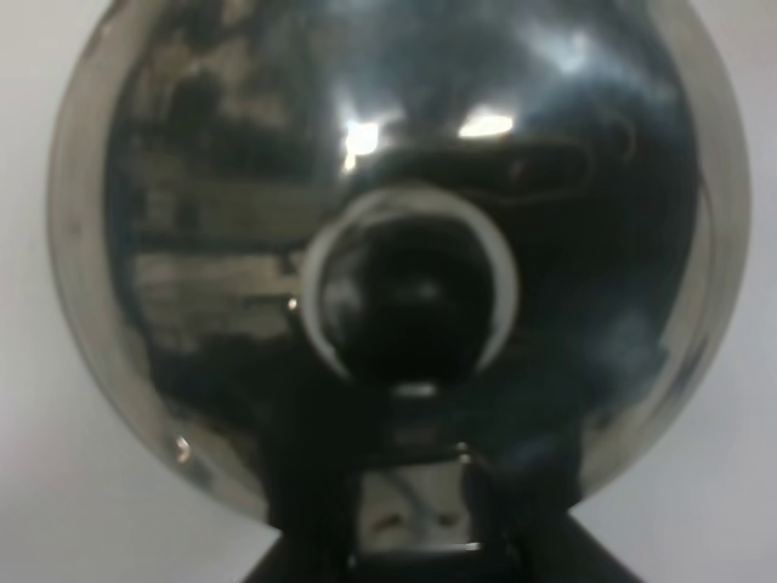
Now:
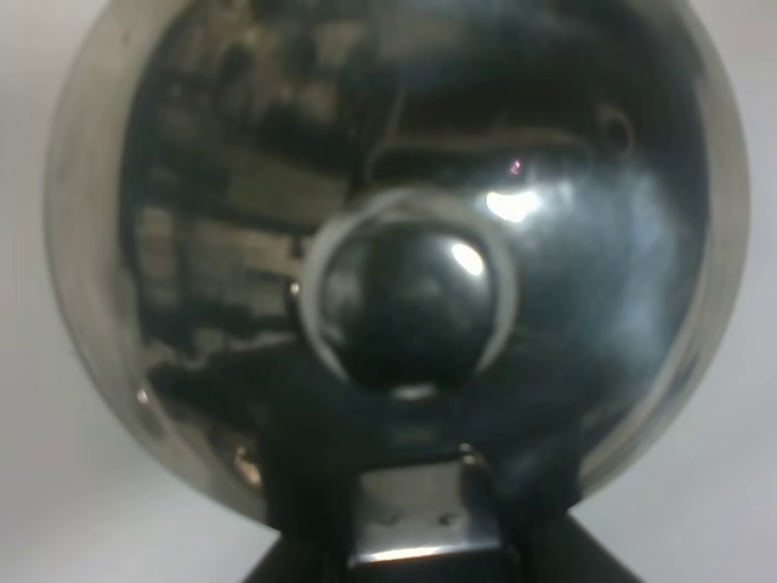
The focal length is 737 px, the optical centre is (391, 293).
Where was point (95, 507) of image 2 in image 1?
[234, 552]
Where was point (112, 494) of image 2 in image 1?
[248, 539]
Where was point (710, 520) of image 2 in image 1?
out of view
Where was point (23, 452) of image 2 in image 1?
[159, 508]
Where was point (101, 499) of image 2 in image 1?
[239, 545]
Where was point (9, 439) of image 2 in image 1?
[143, 497]
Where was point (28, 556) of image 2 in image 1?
out of view
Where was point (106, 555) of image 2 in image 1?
out of view
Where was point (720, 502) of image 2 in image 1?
out of view
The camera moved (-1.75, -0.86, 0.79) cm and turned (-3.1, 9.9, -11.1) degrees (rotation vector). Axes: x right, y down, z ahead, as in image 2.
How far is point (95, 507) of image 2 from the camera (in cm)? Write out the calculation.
Same point in image 1: (234, 552)
Lens distortion: small
With the camera's turn undone = (234, 552) rotated by (3.1, -9.9, 11.1) degrees = (53, 473)
Parallax in x = 53 - 95 = -42 px
Pixels from centre = 53 - 391 = -338 px
Depth = (focal length · move right - pixels from centre · move ahead) / parallax = (737 · (-1.75) - (-338) · 0.79) / (-42) = (-1289.75 - (-267.02)) / (-42) = -1022.73 / (-42) = 24.4 cm
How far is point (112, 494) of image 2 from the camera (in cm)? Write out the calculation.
Same point in image 1: (248, 539)
Lens distortion: small
With the camera's turn undone = (248, 539) rotated by (3.1, -9.9, 11.1) degrees = (70, 462)
Parallax in x = 70 - 112 = -42 px
Pixels from centre = 70 - 391 = -321 px
Depth = (focal length · move right - pixels from centre · move ahead) / parallax = (737 · (-1.75) - (-321) · 0.79) / (-42) = (-1289.75 - (-253.59)) / (-42) = -1036.16 / (-42) = 24.7 cm
